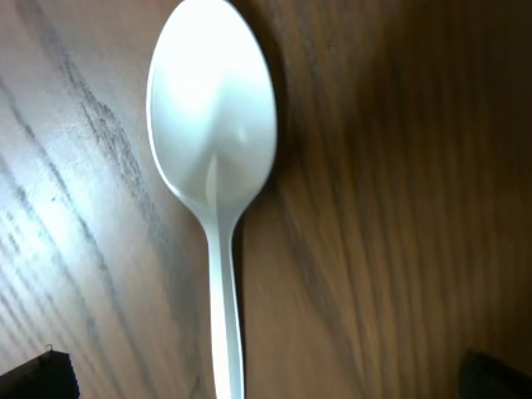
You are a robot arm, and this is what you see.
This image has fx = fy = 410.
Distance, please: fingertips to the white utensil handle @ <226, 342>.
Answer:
0.071 m.
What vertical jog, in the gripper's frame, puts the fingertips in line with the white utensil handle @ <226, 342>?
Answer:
Down: 0.040 m.
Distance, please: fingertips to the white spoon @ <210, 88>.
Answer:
0.085 m.
